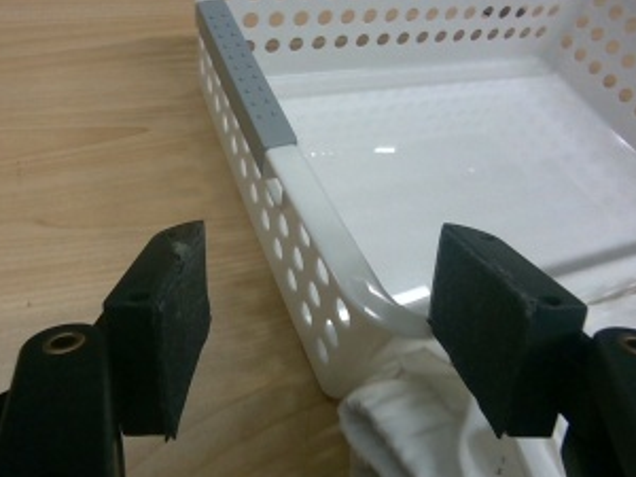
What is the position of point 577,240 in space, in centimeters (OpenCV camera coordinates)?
(13.9, 0.1, 25.9)

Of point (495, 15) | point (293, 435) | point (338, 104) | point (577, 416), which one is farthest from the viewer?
point (495, 15)

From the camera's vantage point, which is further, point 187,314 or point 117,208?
point 117,208

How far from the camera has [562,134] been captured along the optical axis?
0.313 meters

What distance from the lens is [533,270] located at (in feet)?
0.282

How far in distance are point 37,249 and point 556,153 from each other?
296mm

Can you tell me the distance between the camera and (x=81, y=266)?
18.5 centimetres

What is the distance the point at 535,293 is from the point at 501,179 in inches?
8.38

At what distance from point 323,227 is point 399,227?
0.121m

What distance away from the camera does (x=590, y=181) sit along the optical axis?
11.46 inches

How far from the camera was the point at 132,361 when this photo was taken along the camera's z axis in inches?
2.75

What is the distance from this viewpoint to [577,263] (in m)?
0.249

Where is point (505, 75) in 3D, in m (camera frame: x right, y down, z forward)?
(0.133, -0.117, 0.342)

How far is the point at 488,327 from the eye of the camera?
0.086 meters

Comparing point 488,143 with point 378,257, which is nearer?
point 378,257

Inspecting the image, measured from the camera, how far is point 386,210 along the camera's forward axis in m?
0.240

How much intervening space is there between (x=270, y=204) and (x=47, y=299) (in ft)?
0.315
